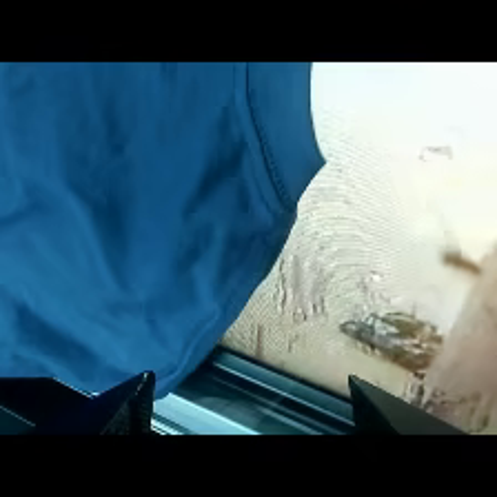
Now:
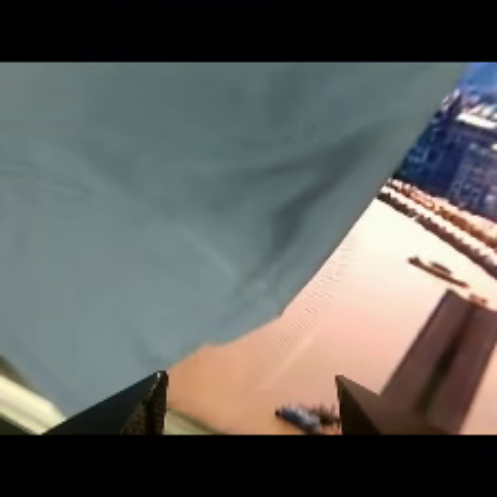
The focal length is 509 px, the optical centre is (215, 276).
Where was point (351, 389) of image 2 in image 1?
on the gripper
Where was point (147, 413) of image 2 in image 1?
on the gripper
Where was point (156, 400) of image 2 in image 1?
on the gripper
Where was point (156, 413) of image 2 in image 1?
on the gripper
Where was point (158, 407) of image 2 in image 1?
on the gripper
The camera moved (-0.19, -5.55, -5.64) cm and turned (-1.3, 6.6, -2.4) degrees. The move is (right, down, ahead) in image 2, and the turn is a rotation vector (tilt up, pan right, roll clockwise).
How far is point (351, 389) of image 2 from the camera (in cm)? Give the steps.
Same point in image 1: it moves with the camera, so can't triangulate
Depth ≈ 17.4 cm
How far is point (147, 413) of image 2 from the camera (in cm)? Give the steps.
Same point in image 1: it moves with the camera, so can't triangulate
Depth ≈ 16.8 cm
